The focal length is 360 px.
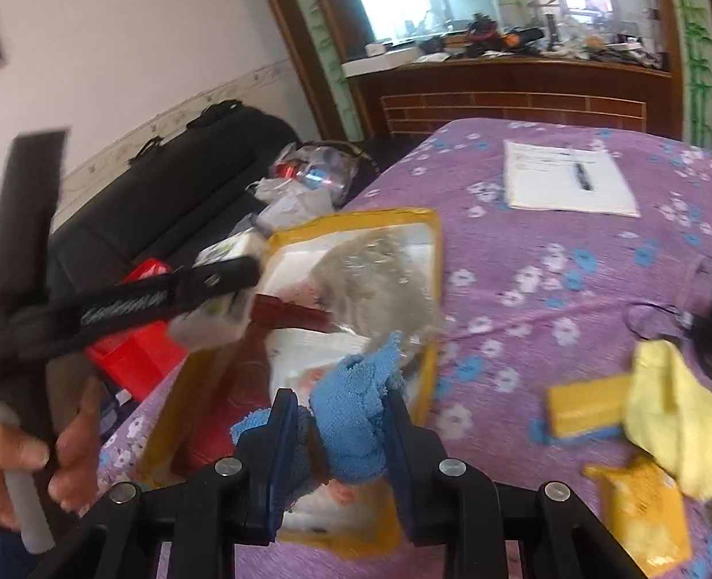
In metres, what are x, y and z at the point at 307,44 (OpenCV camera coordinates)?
(-0.202, -1.141, 1.340)

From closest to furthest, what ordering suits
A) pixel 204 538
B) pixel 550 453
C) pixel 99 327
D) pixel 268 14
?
1. pixel 204 538
2. pixel 99 327
3. pixel 550 453
4. pixel 268 14

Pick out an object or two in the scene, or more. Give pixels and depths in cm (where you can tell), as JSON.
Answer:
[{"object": "blue terry cloth", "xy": [352, 416], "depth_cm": 10.9}, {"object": "yellow cloth", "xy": [685, 427]}, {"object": "purple floral cover", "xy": [541, 267], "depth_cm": 29.5}, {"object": "pen", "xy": [585, 177], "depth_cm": 38.8}]

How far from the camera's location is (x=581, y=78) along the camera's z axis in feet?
2.55

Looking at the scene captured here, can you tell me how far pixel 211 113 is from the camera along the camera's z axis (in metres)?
1.22

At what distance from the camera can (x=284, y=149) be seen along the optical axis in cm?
121.1

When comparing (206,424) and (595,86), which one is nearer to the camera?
(206,424)

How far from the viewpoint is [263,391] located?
240 millimetres

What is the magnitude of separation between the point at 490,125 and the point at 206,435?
667 mm

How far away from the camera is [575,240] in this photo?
1.041 ft

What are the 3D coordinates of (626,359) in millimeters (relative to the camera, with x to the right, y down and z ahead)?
(207, 50, 207)

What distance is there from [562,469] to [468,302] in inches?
6.36

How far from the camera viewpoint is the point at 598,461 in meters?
0.16

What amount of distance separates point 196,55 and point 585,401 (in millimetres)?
1699

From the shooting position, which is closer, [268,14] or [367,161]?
[367,161]

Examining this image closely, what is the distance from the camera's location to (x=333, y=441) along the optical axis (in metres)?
0.11

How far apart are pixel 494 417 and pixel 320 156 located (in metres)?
1.07

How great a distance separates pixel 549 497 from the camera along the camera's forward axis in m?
0.06
